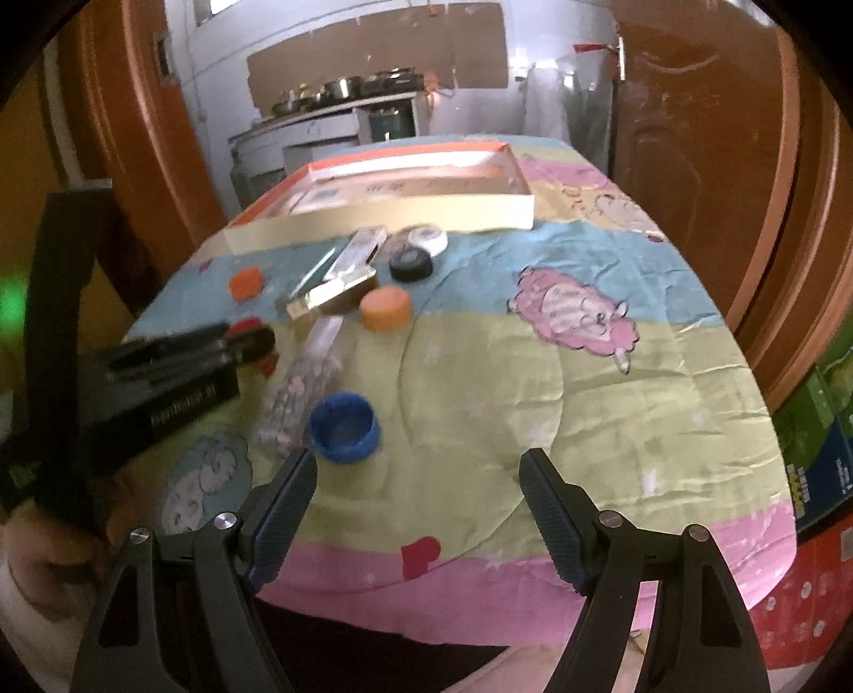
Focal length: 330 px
Operator: Quick one: is the black cap at pixel (410,263) under 1.6 in wide? Answer yes or no.
Robot: Yes
Operator: From the blue cap at pixel (341,427), how far is the black cap at pixel (410,263)? Answer in inches. Digits only.
Robot: 4.8
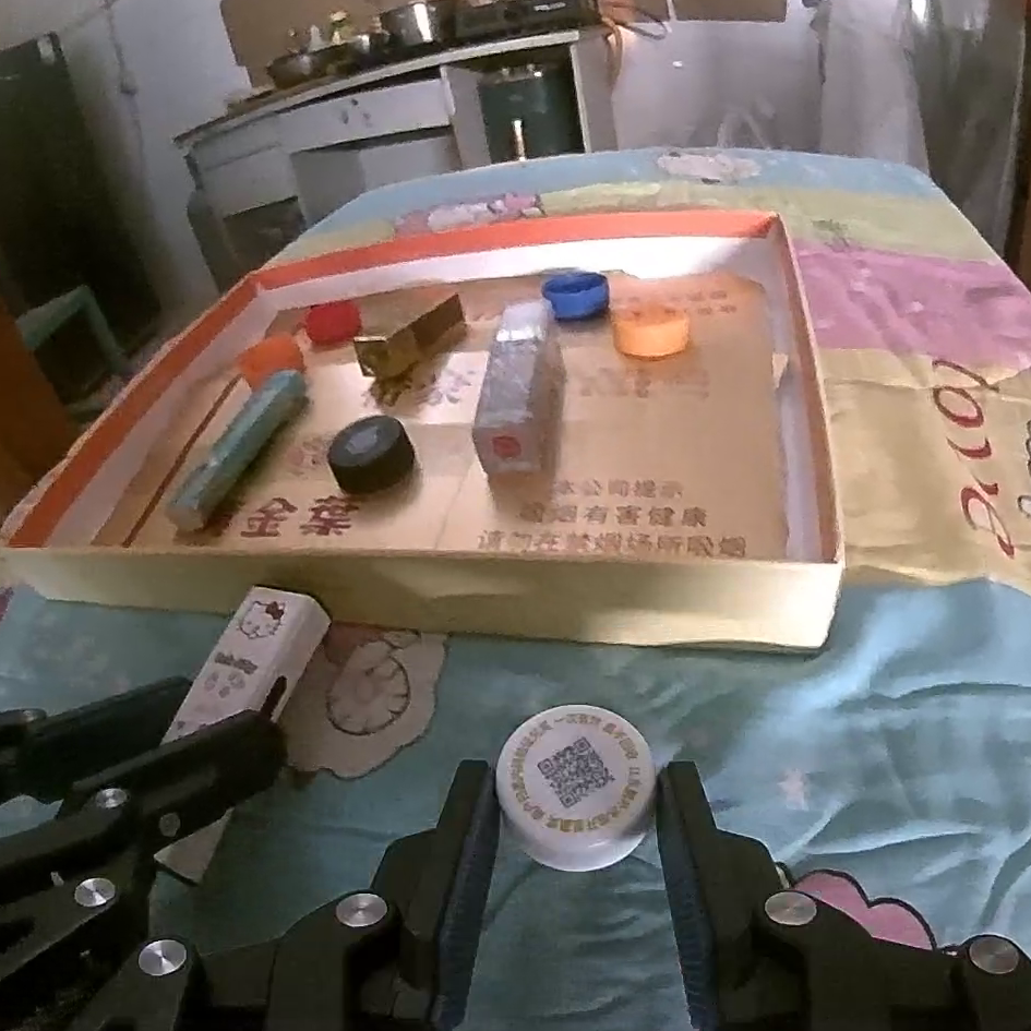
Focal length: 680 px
Operator: Quick one: is the black puck under 0.7 in wide? Answer yes or no.
Robot: No
Operator: From the round white QR-coded plastic cap at pixel (573,772), how far is the black puck at pixel (373,457)? Answer in inches. Digits only.
Robot: 5.6
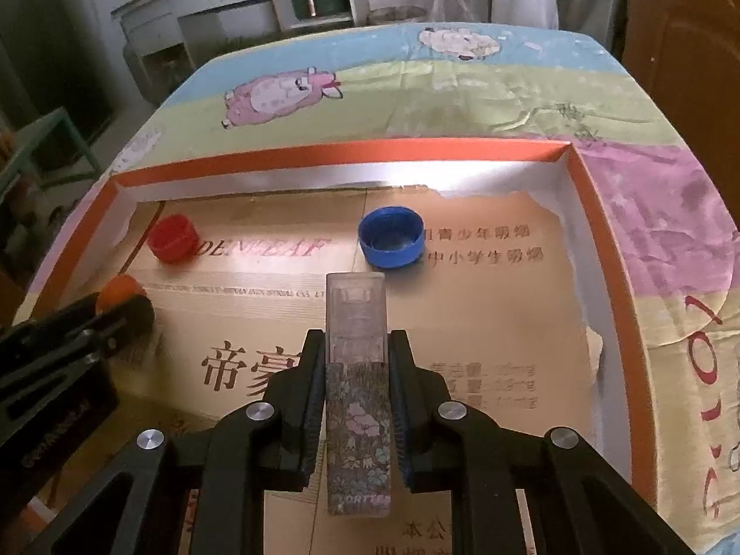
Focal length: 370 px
Operator: Quick one: is the blue cap at pixel (390,232) under 0.75 in wide? Answer yes or no.
Robot: No
Operator: From the red cap at pixel (174,240), how far is the blue cap at pixel (390,232)? Answer in inches. Digits only.
Robot: 4.8
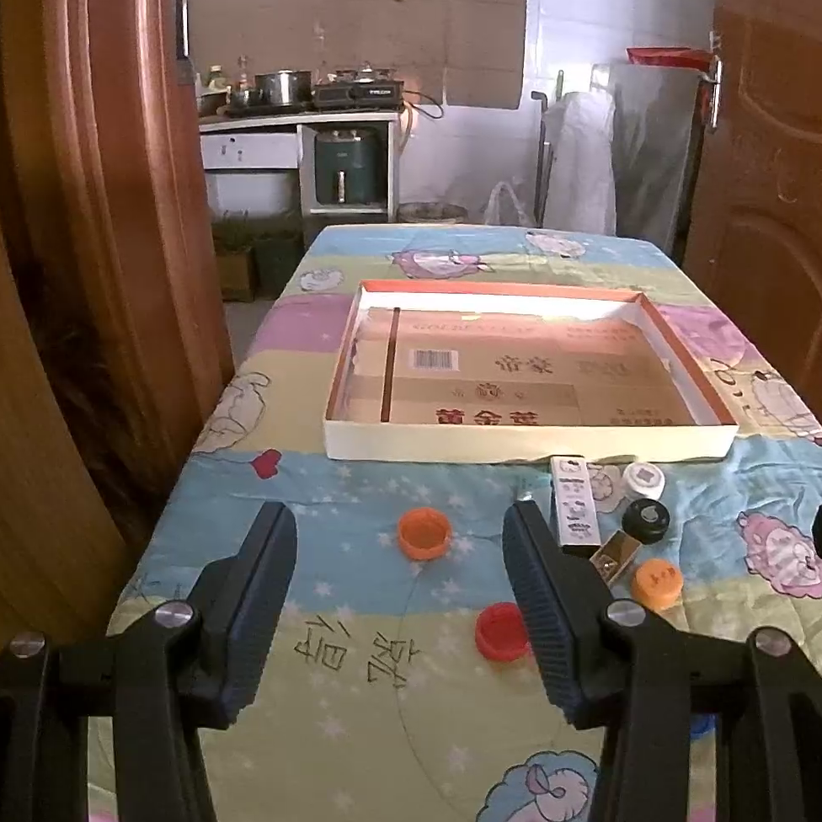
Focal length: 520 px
Operator: Quick one: is the orange cap at pixel (424,530) under 2 in wide? Answer yes or no.
Robot: Yes
Operator: From the white cap at pixel (643,481), how far is the shallow orange-rimmed cardboard tray at pixel (447,370)? Answer in inches. Digits only.
Robot: 7.2
